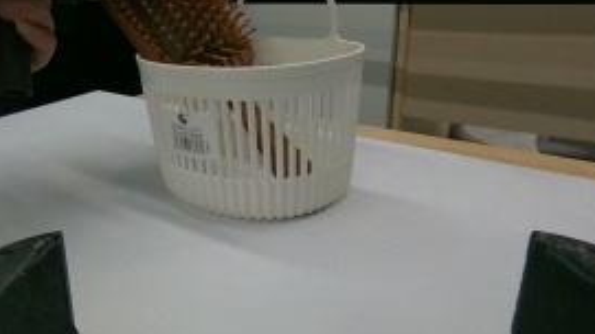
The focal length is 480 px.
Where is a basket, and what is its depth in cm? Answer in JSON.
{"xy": [251, 124], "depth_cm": 28.4}
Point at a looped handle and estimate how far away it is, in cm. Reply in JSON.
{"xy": [332, 7], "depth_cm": 32.8}
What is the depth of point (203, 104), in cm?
28.6
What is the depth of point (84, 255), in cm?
29.7
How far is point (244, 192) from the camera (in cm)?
30.7
